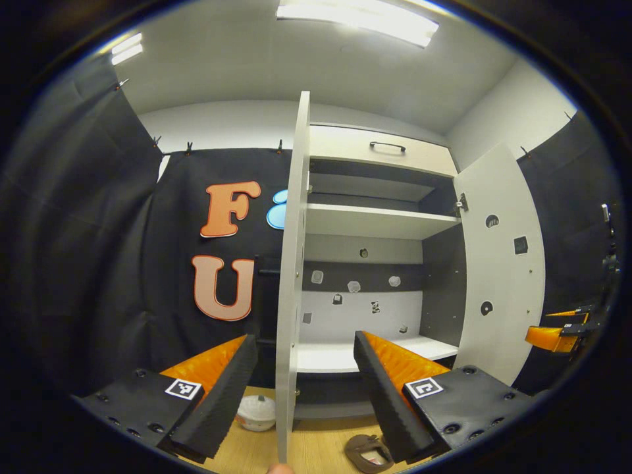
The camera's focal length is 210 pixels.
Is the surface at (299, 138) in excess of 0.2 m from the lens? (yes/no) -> Yes.
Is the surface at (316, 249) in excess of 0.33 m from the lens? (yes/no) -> Yes.
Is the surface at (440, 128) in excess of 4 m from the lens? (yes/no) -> No.
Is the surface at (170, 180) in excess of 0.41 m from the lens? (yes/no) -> Yes.
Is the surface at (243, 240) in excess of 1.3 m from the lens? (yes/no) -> No.
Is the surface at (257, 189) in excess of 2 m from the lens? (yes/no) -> No.
